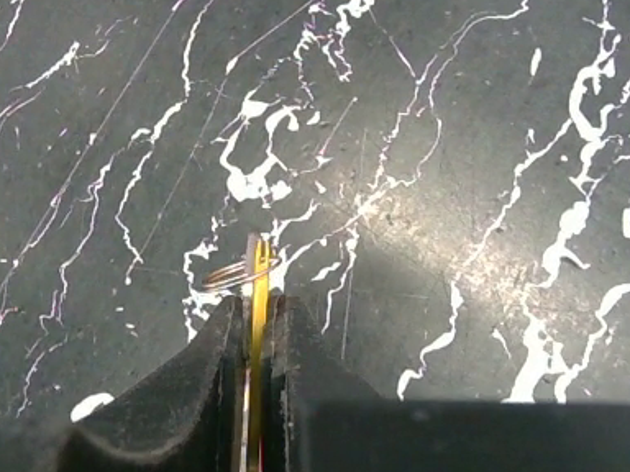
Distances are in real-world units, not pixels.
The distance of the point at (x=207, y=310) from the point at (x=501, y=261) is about 0.112 m.
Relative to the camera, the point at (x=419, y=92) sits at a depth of 0.246 m.
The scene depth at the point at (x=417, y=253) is 0.244 m.
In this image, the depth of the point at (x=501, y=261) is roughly 0.241 m.
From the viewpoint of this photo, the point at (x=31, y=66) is 0.258 m away.
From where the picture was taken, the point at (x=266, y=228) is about 0.248 m away.
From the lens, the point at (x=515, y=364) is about 0.239 m away.
